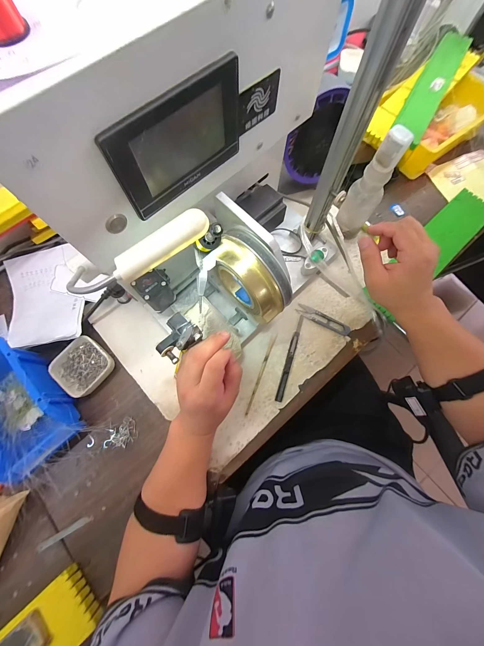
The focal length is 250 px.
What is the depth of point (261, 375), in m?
0.43
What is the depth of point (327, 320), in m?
0.45
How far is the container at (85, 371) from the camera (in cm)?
42.3
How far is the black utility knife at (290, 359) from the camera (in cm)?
43.9
